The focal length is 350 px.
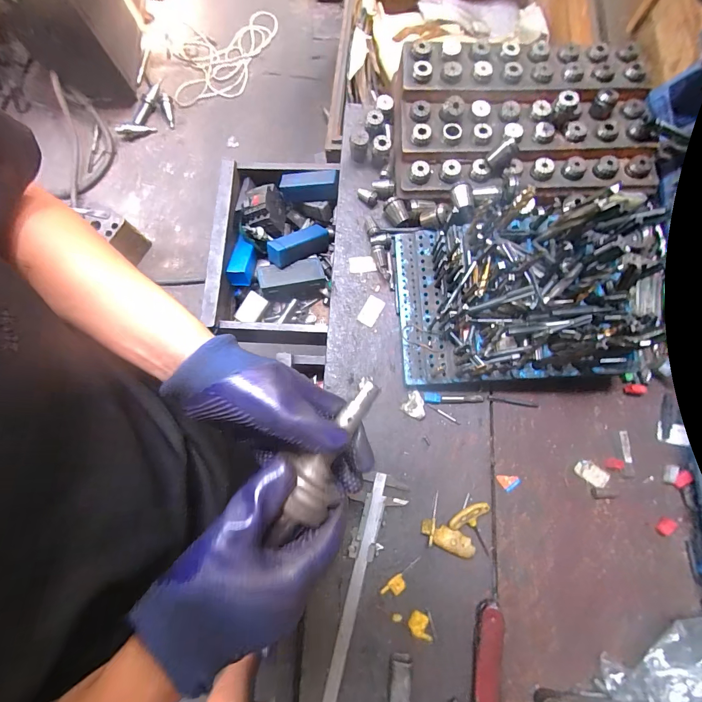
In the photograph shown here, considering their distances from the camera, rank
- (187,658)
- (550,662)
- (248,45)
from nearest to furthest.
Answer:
(187,658)
(550,662)
(248,45)

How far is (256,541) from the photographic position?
0.229 m

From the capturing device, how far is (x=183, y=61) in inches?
60.89

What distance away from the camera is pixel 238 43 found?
1501 mm

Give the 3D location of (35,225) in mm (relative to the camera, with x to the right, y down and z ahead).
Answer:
(-246, -98, 275)

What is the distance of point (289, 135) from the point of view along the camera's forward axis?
1.444 m

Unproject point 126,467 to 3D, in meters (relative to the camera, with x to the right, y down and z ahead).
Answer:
(-0.170, 0.089, 0.267)

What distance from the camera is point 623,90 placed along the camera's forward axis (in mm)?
524

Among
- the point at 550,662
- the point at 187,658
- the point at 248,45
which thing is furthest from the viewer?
the point at 248,45

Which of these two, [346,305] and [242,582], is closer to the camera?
[242,582]

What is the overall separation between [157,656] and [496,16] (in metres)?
1.511

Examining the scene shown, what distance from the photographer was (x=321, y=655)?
435mm

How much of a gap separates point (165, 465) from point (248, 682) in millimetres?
944

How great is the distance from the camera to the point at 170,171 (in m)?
1.465

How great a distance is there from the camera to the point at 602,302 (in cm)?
44.6

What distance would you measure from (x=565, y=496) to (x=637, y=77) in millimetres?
610

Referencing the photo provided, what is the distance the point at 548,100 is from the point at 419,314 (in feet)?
1.215

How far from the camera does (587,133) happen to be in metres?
0.509

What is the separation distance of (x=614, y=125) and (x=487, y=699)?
0.768 m

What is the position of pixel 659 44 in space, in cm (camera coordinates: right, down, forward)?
(58.5, -58.2, 66.8)

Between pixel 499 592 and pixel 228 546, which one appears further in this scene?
pixel 499 592

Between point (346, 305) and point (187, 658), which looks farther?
point (346, 305)

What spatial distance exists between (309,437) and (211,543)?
9.0cm
